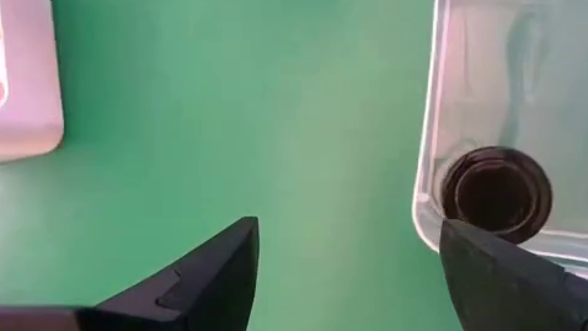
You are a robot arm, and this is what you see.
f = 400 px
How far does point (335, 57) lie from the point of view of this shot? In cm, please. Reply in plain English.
Point (335, 57) sits 29.8 cm from the camera.

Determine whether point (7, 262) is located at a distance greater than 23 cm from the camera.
Yep

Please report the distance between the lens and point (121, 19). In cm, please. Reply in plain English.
The distance from the camera to point (121, 19) is 35.7 cm.

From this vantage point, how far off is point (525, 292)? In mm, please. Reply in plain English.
In camera coordinates, point (525, 292) has a depth of 68 mm.

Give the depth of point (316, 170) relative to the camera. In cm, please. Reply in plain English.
From where the picture was taken, point (316, 170) is about 30.1 cm away.

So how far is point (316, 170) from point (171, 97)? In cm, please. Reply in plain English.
The vector from point (316, 170) to point (171, 97) has a length of 14.1 cm.

